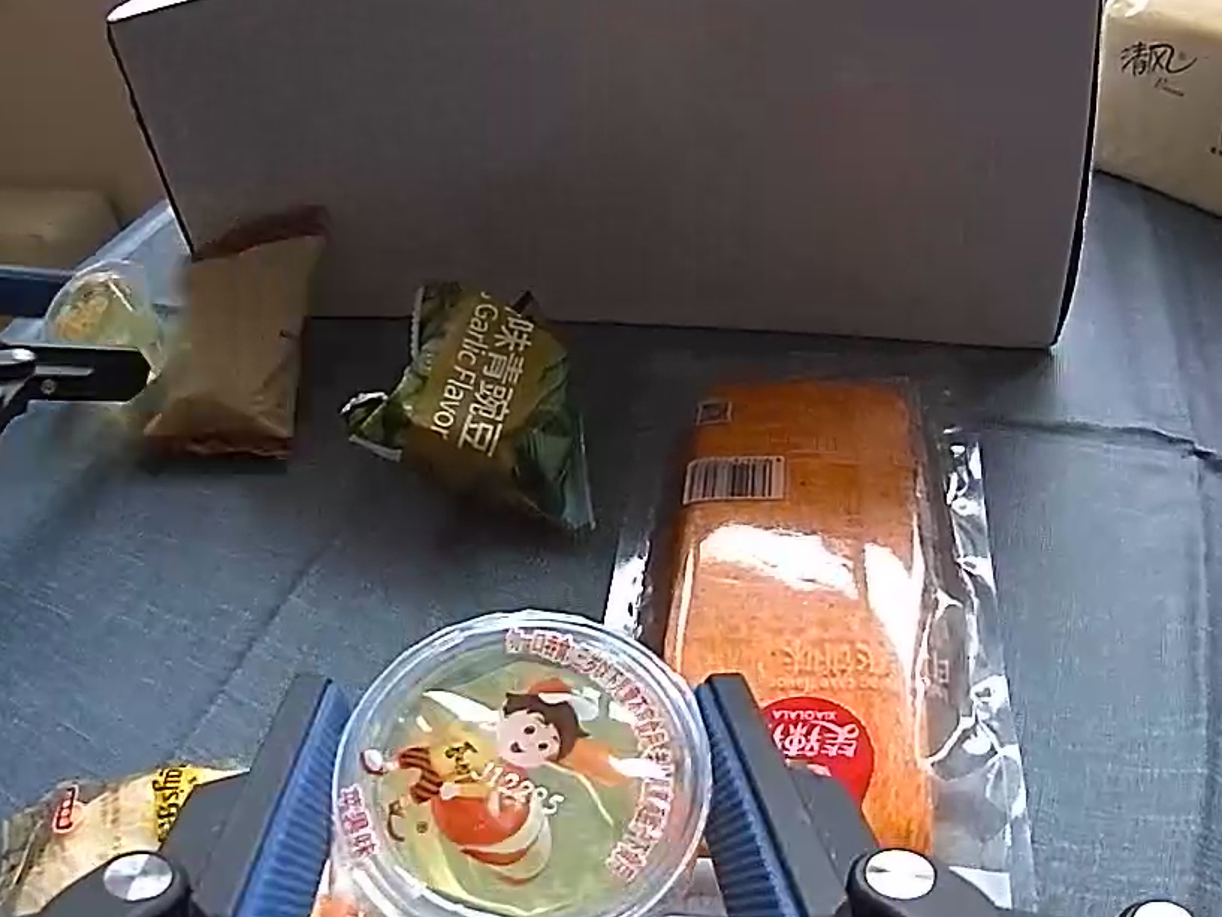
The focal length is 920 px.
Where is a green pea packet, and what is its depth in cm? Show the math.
Location: (489, 404)
Edges: (454, 493), (545, 323)
Span in pixels = √((545 − 454)² + (493 − 323)²) = 193 px
Actual span ≈ 4.8 cm
Depth = focal length × actual span ÷ span in pixels = 920 × 4.8 ÷ 193 = 22.9 cm
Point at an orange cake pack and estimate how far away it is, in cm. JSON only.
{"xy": [805, 582], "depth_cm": 18.1}
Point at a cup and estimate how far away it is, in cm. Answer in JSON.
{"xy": [100, 314], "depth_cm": 29.1}
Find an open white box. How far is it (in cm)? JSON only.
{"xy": [603, 148], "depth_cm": 23.8}
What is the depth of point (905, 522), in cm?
18.8
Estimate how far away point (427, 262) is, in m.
0.28
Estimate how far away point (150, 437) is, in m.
0.27
